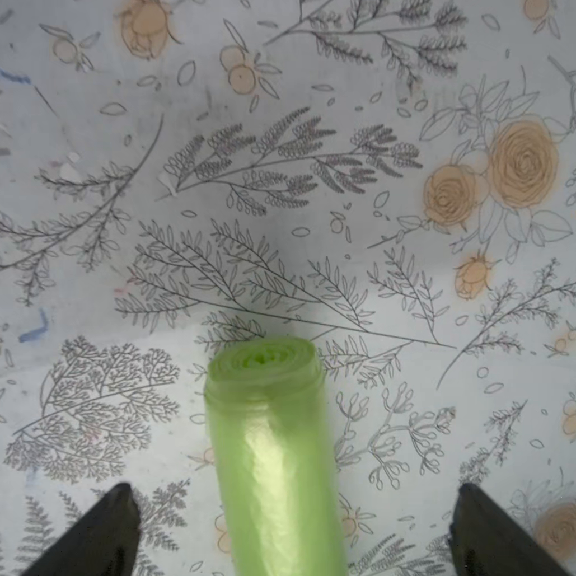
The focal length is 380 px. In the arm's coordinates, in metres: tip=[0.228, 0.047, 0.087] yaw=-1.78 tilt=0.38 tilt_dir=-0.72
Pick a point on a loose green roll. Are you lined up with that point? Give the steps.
Loose green roll: pixel (274, 477)
Going straight down, the gripper lands at: (278, 438)
Offset right in the picture ~ -0.001 m
Offset up in the picture ~ -0.014 m
Picture right, in the arm's axes = (cos(yaw), sin(yaw)) = (cos(-1.78), sin(-1.78)) = (-0.208, -0.978)
Picture up, in the arm's axes = (-sin(yaw), cos(yaw)) = (0.978, -0.208)
Move = offset right * picture right + offset up * picture up = -0.001 * (-0.208, -0.978) + (-0.014) * (0.978, -0.208) = (-0.013, 0.004) m
Goal = tip + move = (0.228, 0.047) + (-0.013, 0.004) = (0.215, 0.051) m
Distance to move = sqrt((-0.013)**2 + 0.004**2) = 0.014 m
Lined up (within 0.02 m)? 0.014 < 0.02, so yes
